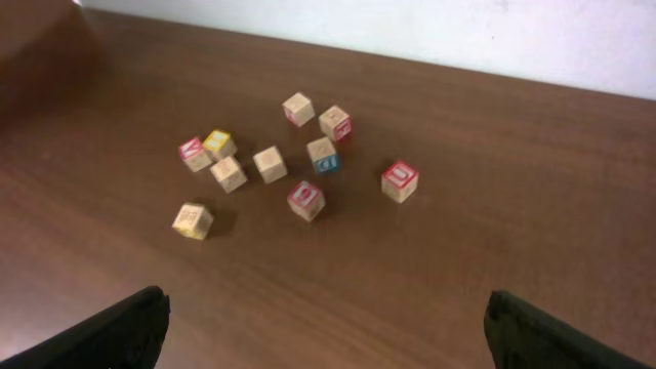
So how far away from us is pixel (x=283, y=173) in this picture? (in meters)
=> 0.439m
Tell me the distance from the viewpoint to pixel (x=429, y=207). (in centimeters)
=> 38.7cm
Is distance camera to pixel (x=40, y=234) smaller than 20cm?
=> no
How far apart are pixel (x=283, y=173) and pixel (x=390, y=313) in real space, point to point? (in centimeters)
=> 21.5cm
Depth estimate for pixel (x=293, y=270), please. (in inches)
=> 14.6in
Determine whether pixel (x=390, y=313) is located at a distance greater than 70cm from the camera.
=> no
